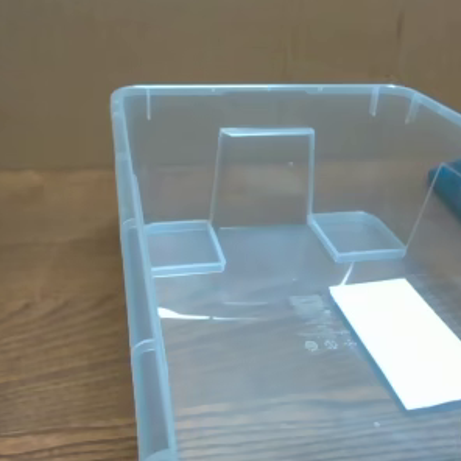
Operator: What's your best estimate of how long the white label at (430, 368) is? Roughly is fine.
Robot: Roughly 5 inches
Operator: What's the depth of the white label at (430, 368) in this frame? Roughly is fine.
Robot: Roughly 13 inches
